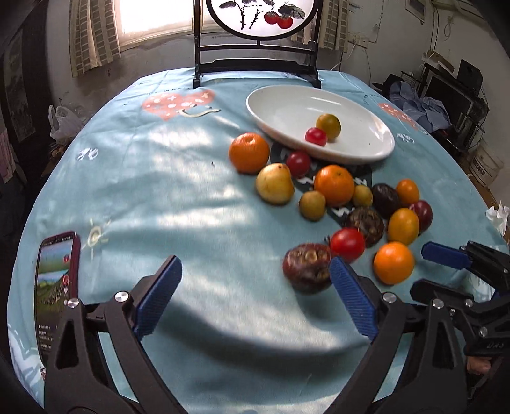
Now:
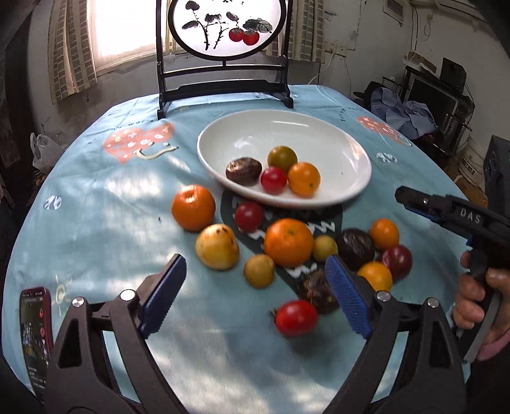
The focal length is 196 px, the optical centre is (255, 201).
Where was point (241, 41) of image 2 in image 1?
[276, 24]
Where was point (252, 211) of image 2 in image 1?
[302, 159]
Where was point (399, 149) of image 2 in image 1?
[416, 134]
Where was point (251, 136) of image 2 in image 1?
[290, 107]
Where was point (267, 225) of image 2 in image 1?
[313, 173]
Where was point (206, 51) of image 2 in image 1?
[241, 30]
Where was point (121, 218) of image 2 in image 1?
[171, 162]
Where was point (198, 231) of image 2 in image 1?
[254, 172]
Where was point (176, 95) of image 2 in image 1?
[211, 68]
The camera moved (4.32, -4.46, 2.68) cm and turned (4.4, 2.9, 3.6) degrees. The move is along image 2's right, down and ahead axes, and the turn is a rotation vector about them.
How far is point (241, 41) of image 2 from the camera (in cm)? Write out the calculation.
Same point in image 1: (276, 24)
Lens distortion: too large to triangulate
Estimated depth ~ 38.3 cm
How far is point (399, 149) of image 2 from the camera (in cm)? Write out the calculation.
Same point in image 1: (416, 134)
Lens distortion: too large to triangulate
Estimated depth ~ 35.3 cm
